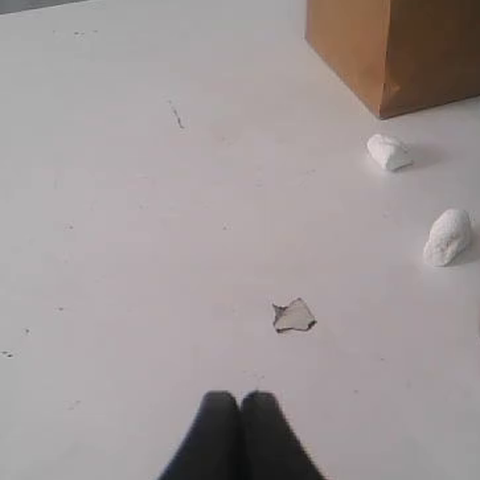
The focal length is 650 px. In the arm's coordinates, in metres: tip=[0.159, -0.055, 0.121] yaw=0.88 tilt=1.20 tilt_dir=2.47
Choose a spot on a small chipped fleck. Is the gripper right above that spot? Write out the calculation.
Small chipped fleck: at (295, 316)
Going straight down, the gripper lands: below the picture
Offset right in the picture ≈ 0.024 m
Offset up in the picture ≈ 0.153 m
Picture right, in the arm's axes = (cos(yaw), sin(yaw)) = (cos(0.88), sin(0.88)) = (0.637, 0.771)
Picture up, in the arm's axes = (-sin(yaw), cos(yaw)) = (-0.771, 0.637)
Move = offset right * picture right + offset up * picture up = 0.024 * (0.637, 0.771) + 0.153 * (-0.771, 0.637) = (-0.103, 0.116) m
New position = tip + move = (0.159, -0.055) + (-0.103, 0.116) = (0.056, 0.061) m
Length of the move = sqrt((-0.103)^2 + 0.116^2) = 0.155 m
Lined up (within 0.02 m)? 0.155 >= 0.02, so no
